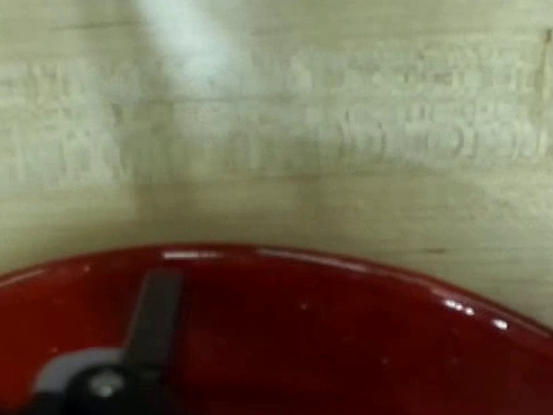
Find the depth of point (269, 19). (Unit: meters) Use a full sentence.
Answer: Looking through the camera, point (269, 19) is about 0.162 meters away.
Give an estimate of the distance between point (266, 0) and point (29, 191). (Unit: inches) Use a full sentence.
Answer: distance from point (266, 0) to point (29, 191) is roughly 2.6 inches
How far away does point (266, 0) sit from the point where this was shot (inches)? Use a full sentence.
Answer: Point (266, 0) sits 6.3 inches from the camera.
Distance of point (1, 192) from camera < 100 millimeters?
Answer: no
